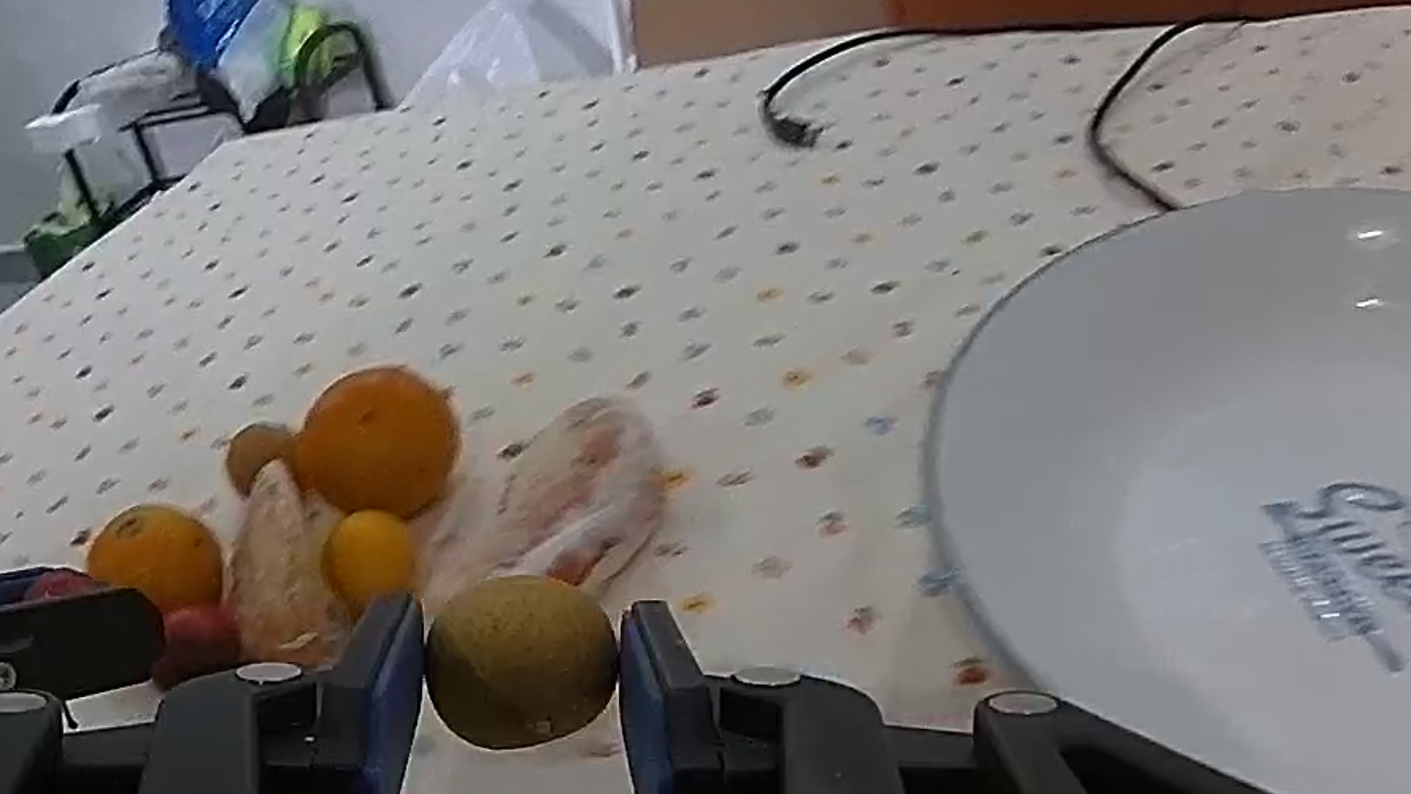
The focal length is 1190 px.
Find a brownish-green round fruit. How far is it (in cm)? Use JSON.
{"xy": [516, 655], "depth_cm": 12.4}
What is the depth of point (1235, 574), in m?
0.21
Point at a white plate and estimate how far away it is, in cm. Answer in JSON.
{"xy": [1381, 505], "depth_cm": 21.4}
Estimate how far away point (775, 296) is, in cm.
36.8
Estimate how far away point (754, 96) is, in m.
0.53
